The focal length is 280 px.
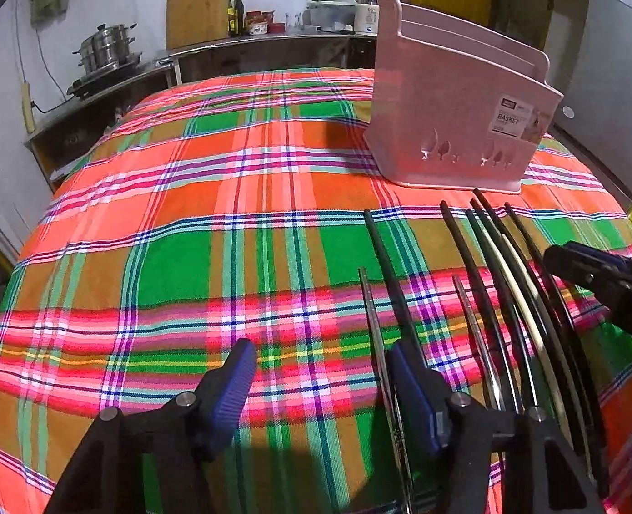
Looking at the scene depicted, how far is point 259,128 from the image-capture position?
0.800 ft

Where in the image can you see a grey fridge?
[624, 90]

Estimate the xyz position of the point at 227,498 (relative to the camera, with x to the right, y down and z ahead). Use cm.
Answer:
(-3.6, 9.4, 7.5)

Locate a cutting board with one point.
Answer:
(196,8)

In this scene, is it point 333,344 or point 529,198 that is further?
point 529,198

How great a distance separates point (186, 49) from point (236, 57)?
14.73 inches

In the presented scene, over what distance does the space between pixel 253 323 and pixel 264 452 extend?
61 millimetres

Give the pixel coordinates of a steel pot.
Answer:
[105, 49]

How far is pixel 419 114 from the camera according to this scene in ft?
0.53

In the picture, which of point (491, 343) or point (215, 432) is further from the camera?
point (491, 343)

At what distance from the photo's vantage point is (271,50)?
121.0 centimetres

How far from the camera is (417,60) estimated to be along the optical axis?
130 millimetres

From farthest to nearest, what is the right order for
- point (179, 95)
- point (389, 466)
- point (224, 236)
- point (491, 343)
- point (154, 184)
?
1. point (179, 95)
2. point (154, 184)
3. point (224, 236)
4. point (491, 343)
5. point (389, 466)

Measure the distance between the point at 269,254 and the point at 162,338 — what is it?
7.4cm

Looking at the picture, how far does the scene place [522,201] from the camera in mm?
201

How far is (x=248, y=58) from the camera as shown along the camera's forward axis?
1.19m

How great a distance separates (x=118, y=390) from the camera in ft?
0.32

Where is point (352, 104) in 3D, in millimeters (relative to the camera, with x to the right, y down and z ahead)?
(39, -170, 276)

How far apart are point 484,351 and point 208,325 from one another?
0.453ft

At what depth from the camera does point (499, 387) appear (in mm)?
104
